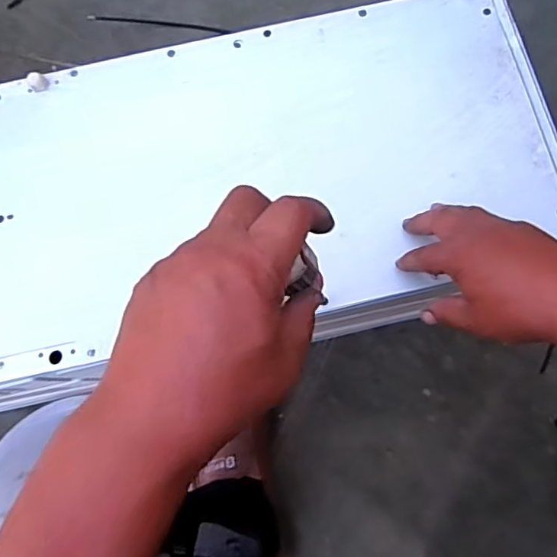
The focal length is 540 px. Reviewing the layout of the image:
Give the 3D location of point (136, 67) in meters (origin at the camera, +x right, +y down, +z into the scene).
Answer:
(-0.144, -0.216, 0.545)

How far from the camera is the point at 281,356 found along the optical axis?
0.272m

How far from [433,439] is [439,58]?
48.9 cm

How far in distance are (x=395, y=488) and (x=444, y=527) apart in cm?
7.5

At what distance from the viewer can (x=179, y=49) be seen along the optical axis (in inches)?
21.39

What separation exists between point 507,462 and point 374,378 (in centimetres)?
19.8

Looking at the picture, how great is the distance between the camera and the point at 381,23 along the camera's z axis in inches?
19.97

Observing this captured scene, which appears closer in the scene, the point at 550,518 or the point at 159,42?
the point at 550,518

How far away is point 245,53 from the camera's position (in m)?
0.531

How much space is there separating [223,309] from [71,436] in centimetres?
8.1

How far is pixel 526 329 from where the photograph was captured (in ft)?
1.111

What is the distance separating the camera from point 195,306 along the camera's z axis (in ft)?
0.845

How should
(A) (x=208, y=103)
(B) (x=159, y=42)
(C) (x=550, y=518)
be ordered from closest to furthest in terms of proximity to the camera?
(A) (x=208, y=103) → (C) (x=550, y=518) → (B) (x=159, y=42)

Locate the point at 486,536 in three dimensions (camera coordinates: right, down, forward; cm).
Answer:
(26.3, 31.7, 71.0)

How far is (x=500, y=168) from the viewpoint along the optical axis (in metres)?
0.474

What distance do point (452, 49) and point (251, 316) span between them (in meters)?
0.386

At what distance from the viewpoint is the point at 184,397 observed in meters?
0.245

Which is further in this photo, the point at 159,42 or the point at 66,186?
the point at 159,42

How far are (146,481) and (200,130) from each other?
0.375m

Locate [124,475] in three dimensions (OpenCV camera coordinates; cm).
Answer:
(-5.9, 7.5, 23.4)

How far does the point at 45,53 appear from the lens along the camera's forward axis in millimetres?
844

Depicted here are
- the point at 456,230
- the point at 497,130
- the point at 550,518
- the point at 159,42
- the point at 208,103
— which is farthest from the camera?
the point at 159,42

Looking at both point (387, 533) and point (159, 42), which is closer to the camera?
point (387, 533)
